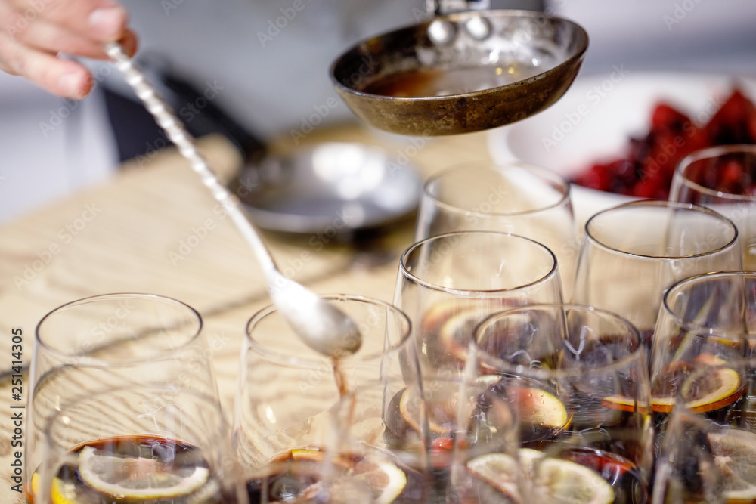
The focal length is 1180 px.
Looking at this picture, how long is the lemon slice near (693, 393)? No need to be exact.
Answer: 0.05 meters
